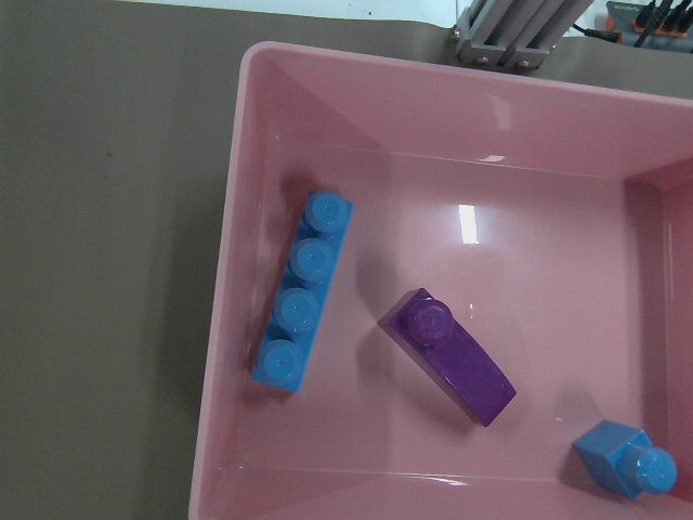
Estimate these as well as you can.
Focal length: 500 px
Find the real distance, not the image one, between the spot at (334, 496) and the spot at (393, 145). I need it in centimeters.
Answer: About 23.2 centimeters apart.
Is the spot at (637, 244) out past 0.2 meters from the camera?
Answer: Yes.
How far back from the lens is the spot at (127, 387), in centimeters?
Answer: Somewhere near 32.0 centimeters.
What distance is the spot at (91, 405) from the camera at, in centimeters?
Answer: It's about 31.6 centimeters away.
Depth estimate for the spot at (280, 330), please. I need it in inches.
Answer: 12.4 inches.
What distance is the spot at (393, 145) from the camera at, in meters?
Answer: Its depth is about 0.360 meters.
